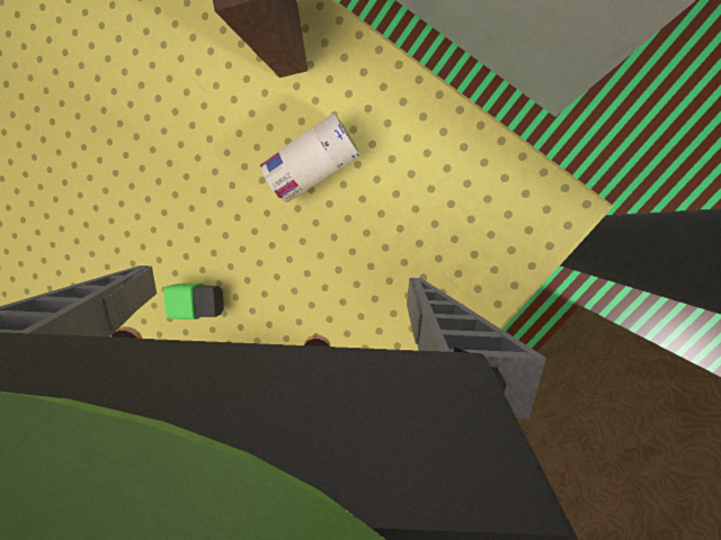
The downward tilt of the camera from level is 78°.
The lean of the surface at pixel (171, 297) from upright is 87°.
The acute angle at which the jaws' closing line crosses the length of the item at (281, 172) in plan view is 34°.
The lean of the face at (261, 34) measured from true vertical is 0°.
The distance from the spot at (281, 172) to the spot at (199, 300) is 4 inches.
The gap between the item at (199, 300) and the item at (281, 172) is 3 inches.
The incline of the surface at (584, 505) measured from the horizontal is 90°.
